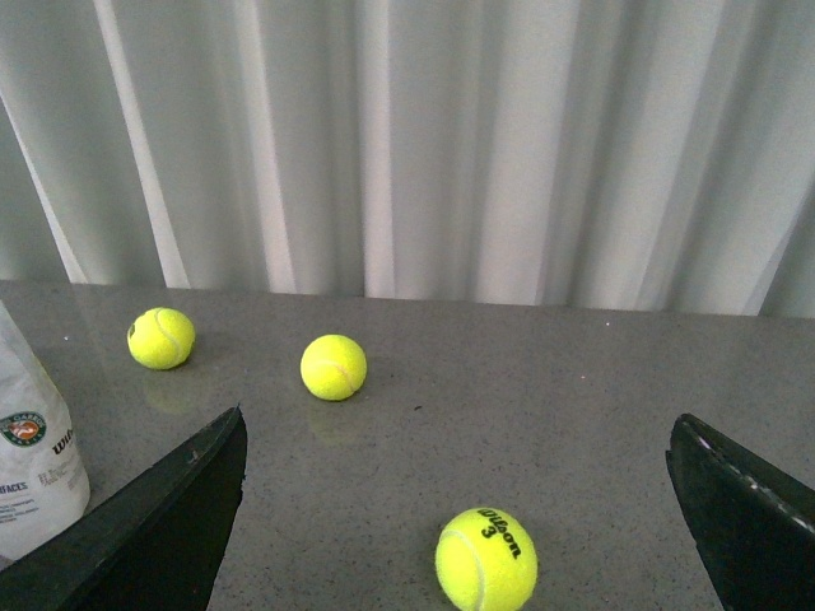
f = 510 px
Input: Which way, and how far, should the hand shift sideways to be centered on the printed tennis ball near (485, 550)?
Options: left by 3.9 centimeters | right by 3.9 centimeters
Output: right by 3.9 centimeters
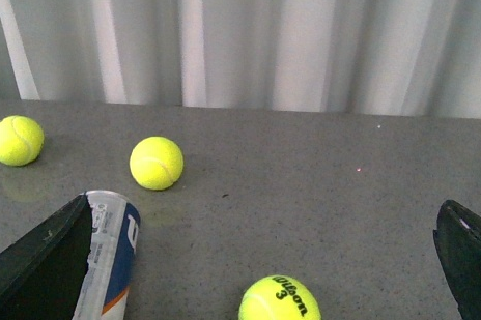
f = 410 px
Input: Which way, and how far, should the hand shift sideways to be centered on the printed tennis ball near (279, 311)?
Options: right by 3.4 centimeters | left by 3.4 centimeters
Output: right by 3.4 centimeters
